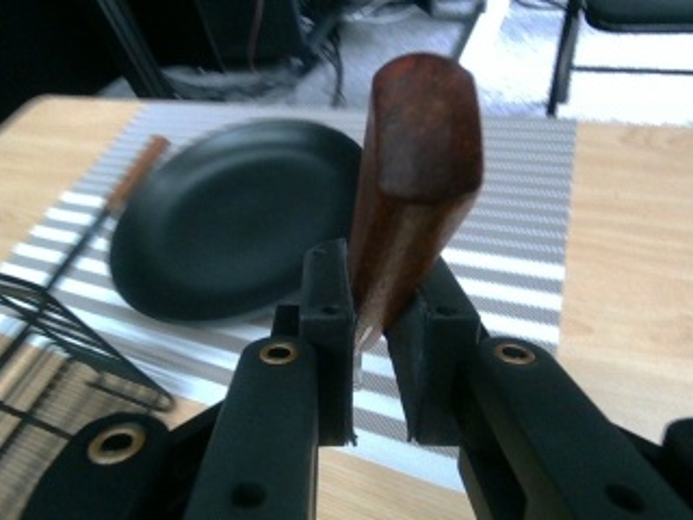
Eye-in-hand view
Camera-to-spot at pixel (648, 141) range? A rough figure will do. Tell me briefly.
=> About 14in from the camera.
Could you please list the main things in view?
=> Gripper, wooden handle, black plate, striped placemat, wire rack, skewer-like tool, table, chair
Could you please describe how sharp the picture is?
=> Somewhat blurry and soft
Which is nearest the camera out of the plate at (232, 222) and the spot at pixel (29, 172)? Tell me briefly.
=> I'd say the plate at (232, 222).
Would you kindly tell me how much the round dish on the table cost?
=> I'm afraid the photo can't show what the dish cost.
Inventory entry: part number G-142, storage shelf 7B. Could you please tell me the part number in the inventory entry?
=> G-142
